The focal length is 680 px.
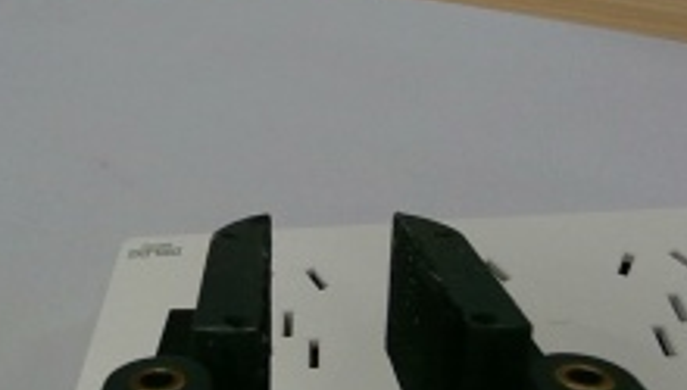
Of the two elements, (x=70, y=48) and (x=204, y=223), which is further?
(x=70, y=48)

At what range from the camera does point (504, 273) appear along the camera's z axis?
168 millimetres

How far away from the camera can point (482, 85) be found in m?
0.28

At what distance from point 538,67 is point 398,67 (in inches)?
2.24

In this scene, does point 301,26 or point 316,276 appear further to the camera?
point 301,26

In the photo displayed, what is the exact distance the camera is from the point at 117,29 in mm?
349

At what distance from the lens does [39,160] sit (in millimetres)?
261

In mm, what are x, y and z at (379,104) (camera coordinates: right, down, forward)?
(13, -36, 276)

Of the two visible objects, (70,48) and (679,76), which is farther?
(70,48)

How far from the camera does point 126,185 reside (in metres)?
0.24

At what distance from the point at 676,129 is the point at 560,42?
72mm

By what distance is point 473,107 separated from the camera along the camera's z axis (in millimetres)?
270

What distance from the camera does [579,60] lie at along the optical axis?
0.955 ft

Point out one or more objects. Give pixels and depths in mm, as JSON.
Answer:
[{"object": "power strip", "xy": [585, 304], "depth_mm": 160}]

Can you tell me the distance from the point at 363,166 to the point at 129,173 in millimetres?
88

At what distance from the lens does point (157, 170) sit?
0.824 ft

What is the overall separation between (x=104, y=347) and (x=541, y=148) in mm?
165

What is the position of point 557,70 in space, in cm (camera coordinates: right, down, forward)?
(8.5, -5.0, 28.7)
